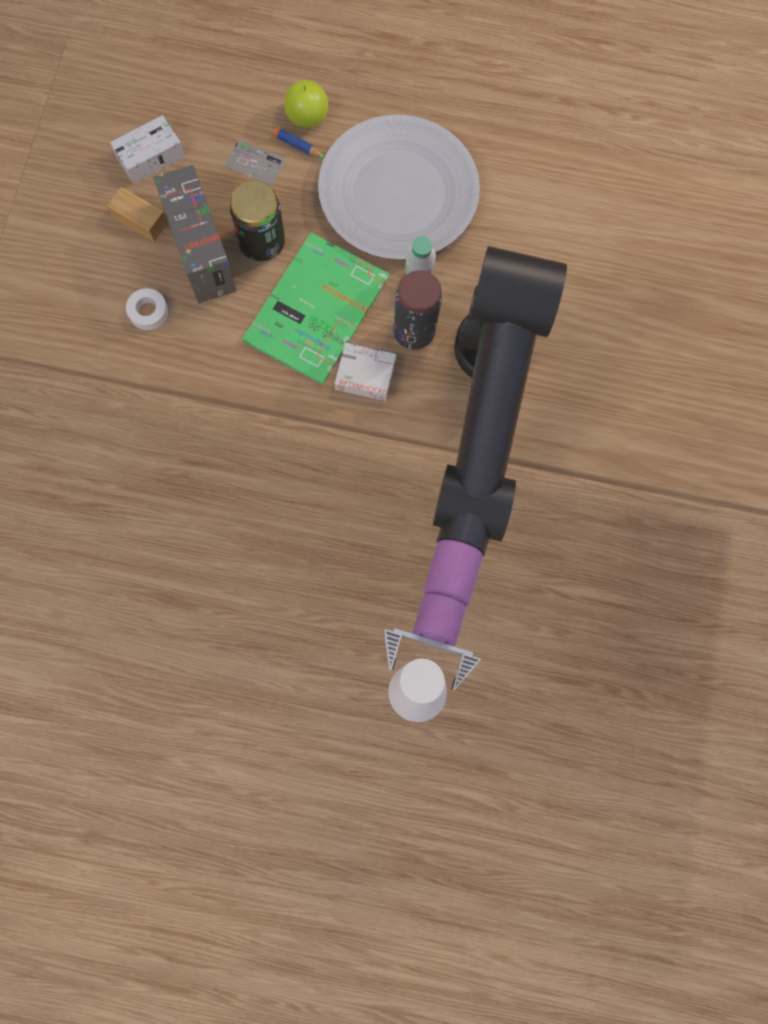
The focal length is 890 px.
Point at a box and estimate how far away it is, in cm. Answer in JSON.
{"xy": [365, 371], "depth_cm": 135.0}
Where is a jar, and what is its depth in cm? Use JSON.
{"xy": [257, 220], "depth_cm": 130.2}
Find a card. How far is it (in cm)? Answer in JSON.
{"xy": [255, 162], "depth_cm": 145.3}
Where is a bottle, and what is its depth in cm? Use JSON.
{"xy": [420, 256], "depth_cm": 131.8}
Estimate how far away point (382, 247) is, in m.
1.407
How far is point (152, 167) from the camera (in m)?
1.428
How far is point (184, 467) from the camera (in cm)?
205.4
